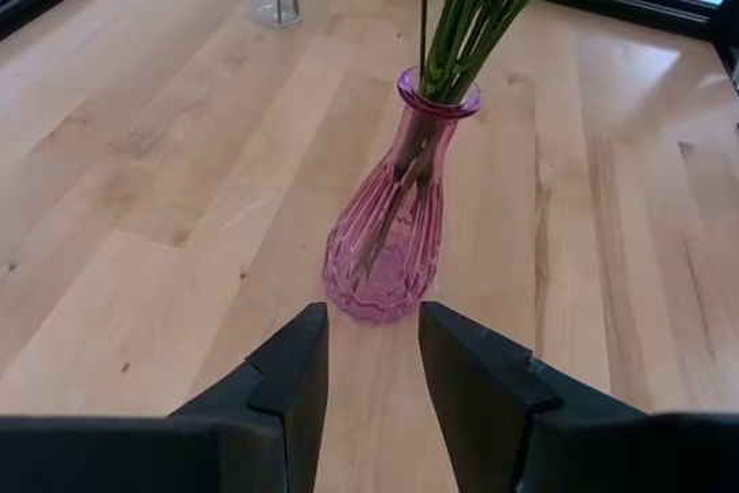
The pink vase at (383, 240) sits on which side of the fingers, left or right? -> Right
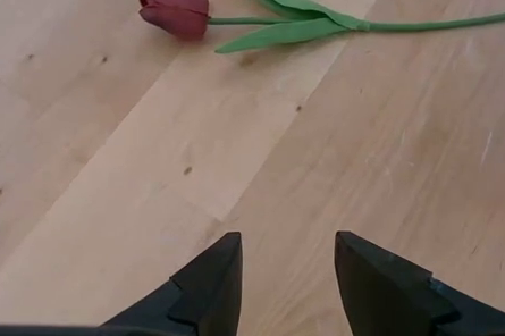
The dark red tulip at (174, 0) sits on which side of the fingers, left or right? -> Left
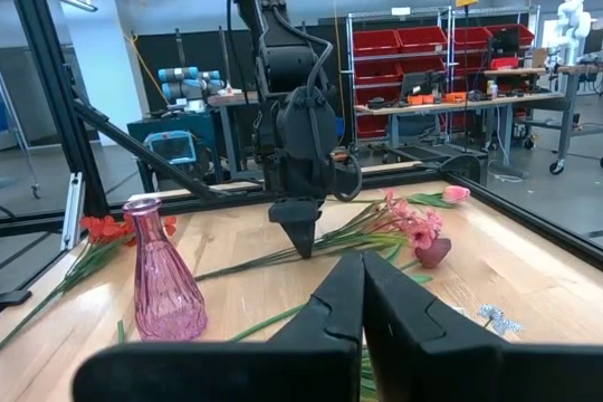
The pink vase at (171, 317) sits on which side of the fingers, left or right? -> Left
